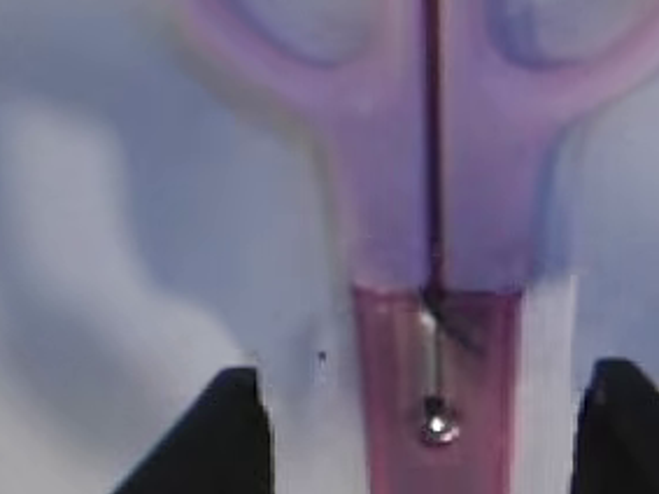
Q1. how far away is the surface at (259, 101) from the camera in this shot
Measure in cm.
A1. About 12.3 cm.

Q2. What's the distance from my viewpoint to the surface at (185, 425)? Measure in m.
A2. It's about 0.104 m away.

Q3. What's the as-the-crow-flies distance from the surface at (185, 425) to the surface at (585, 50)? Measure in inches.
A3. About 2.1 in apart.

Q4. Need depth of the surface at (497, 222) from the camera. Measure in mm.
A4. Somewhere near 119 mm.

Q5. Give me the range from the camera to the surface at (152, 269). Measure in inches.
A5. 5.3 in from the camera.

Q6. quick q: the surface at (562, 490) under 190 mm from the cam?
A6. Yes

